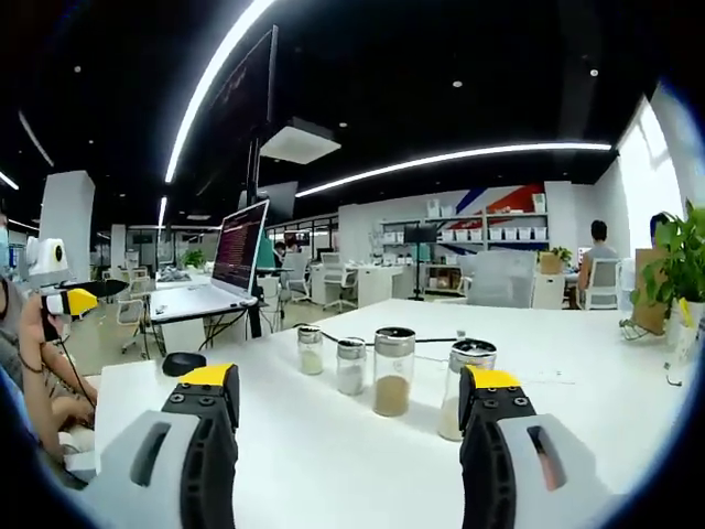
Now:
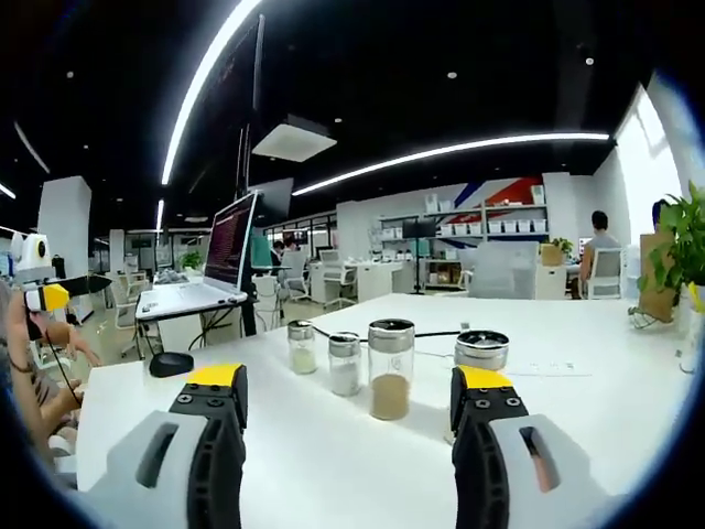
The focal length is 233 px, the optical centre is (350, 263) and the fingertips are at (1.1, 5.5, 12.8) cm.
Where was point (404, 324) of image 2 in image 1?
[406, 332]
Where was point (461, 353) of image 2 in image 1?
[454, 359]
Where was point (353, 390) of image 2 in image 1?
[357, 390]
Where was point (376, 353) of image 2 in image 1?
[380, 357]
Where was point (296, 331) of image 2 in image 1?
[306, 335]
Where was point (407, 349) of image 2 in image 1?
[408, 354]
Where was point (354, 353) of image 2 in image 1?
[359, 356]
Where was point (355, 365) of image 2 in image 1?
[360, 367]
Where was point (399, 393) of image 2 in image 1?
[400, 393]
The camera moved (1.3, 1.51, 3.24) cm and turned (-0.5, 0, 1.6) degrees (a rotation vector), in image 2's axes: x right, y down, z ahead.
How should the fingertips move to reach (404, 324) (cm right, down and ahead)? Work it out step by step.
Same point in image 1: (406, 332)
Lens distortion: small
With the camera's turn undone = (406, 332) rotated by (0.5, 0, -1.6) degrees = (408, 328)
Disparity in x = 408 − 404 = 4 px, too small to triangulate
Depth ≈ 25.2 cm
Right of the camera ≈ 6.1 cm
Down from the camera ≈ 6.9 cm
Offset = (right, down, depth) − fingertips = (6.1, 6.9, 25.2) − (1.1, 5.5, 12.8) = (5.0, 1.4, 12.4) cm
Between the fingers? no
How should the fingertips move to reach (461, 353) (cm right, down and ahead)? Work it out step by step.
Same point in image 1: (454, 359)
Lens distortion: too large to triangulate
Depth ≈ 18.3 cm
Right of the camera ≈ 10.0 cm
Down from the camera ≈ 8.1 cm
Offset = (right, down, depth) − fingertips = (10.0, 8.1, 18.3) − (1.1, 5.5, 12.8) = (8.9, 2.6, 5.5) cm
Between the fingers? no
